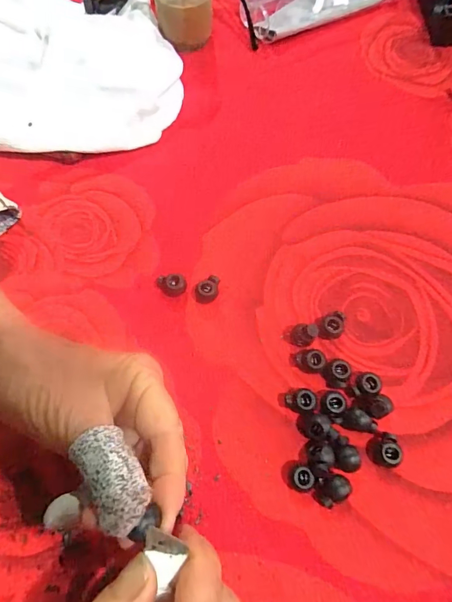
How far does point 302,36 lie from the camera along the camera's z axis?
0.360 meters

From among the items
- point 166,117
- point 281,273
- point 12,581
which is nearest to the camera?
point 12,581

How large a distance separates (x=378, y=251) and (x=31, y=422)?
0.800 feet

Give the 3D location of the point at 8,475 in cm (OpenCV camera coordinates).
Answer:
(-12.8, 10.3, 22.8)

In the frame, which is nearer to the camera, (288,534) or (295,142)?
(288,534)

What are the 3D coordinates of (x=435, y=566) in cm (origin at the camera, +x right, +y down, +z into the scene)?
(11.3, 14.3, 21.0)

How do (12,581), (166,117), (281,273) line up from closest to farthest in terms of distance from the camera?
(12,581) < (281,273) < (166,117)

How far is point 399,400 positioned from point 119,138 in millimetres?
278

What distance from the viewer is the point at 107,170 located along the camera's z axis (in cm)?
31.0

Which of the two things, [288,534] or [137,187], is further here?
[137,187]

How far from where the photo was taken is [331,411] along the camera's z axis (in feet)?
0.772

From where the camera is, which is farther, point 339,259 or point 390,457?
point 339,259

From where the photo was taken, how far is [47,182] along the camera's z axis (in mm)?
305

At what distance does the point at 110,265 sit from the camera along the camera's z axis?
28.1 cm

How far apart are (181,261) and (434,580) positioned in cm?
24.2

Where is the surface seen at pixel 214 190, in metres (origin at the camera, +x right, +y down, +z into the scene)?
(-0.009, -0.086, 0.303)

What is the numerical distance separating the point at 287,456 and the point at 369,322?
10.4 centimetres

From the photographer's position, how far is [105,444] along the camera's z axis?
0.560 ft

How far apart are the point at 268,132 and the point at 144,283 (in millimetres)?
165

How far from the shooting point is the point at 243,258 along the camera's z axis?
0.284 meters

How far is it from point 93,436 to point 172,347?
94 mm

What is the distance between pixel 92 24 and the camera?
12.60 inches

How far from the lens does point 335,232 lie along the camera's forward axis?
28.9cm
